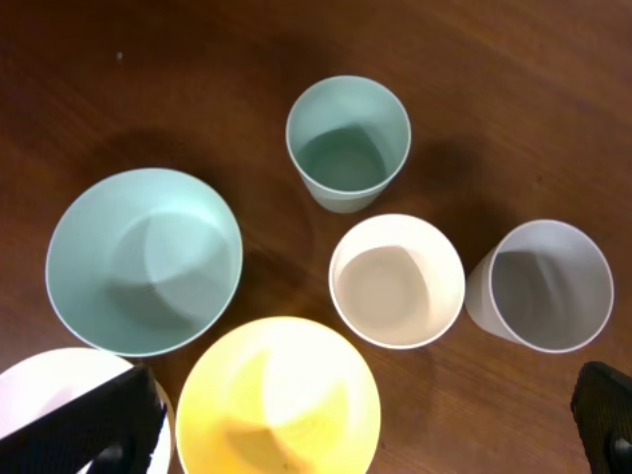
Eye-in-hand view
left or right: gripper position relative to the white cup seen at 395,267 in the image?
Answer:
Left
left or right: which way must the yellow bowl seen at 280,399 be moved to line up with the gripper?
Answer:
Right
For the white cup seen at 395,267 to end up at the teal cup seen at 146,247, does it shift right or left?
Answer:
Left
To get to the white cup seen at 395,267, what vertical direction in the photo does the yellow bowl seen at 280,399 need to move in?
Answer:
Up
